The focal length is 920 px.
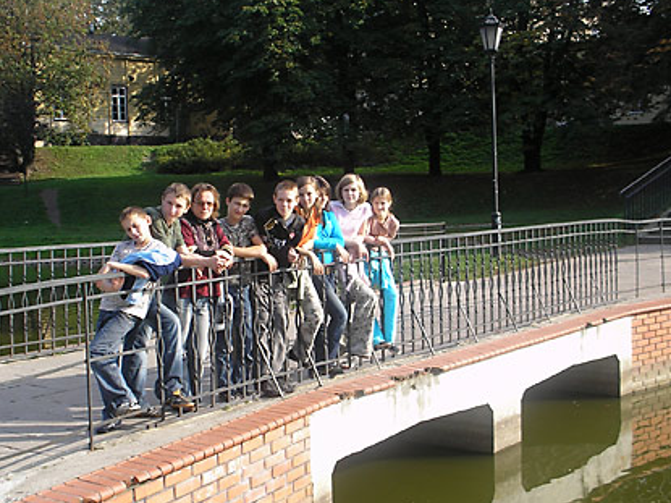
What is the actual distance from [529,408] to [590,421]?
750 mm

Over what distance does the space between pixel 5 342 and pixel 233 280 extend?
1062cm

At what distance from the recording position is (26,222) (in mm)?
32783

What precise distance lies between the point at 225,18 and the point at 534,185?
38.3 ft

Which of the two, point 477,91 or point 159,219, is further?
point 477,91

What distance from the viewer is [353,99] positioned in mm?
32143

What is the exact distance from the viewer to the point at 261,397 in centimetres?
652

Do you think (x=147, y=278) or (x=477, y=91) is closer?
(x=147, y=278)

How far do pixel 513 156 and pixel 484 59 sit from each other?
27.9 ft

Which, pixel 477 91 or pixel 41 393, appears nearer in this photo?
pixel 41 393

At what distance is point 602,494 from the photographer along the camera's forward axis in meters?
7.94

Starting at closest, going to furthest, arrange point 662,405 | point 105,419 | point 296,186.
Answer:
point 105,419, point 296,186, point 662,405

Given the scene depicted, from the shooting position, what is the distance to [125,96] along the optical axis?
51754mm

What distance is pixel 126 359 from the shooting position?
5971 mm

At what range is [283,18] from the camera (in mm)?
28631

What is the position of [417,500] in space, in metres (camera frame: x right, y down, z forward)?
(0.69, 2.10, 7.76)

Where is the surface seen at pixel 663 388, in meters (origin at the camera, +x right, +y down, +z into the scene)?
(3.88, 1.63, 11.10)

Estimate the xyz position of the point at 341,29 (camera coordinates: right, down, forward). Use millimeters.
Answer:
(211, -7577, 31553)

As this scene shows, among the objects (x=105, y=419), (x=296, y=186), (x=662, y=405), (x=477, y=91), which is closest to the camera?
(x=105, y=419)

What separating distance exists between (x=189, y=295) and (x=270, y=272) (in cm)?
60

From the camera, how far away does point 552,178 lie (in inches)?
1247

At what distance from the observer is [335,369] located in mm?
7264

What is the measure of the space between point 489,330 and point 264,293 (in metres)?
3.55
